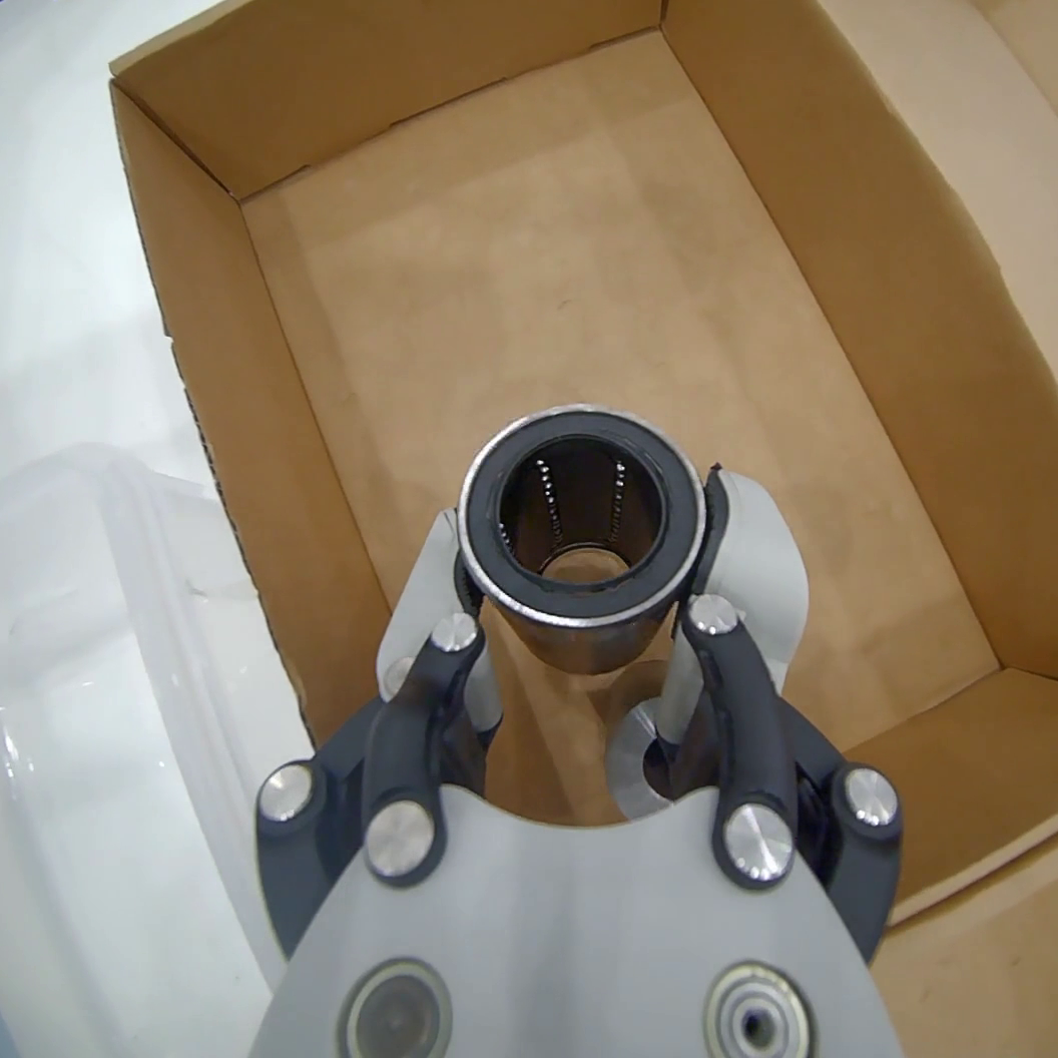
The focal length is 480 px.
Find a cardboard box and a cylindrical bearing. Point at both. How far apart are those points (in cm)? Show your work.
Cardboard box: at (833, 240), depth ≈ 16.5 cm
Cylindrical bearing: at (579, 512), depth ≈ 13.7 cm
Gap across the image ≈ 13.1 cm
Depth gap = 16.5 - 13.7 = 2.8 cm
Total distance = √(gap across the image² + depth gap²) = √(13.1² + 2.8²) = 13.4 cm
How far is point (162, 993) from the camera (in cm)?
16.7
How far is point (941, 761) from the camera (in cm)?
14.1
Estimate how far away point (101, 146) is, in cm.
20.7
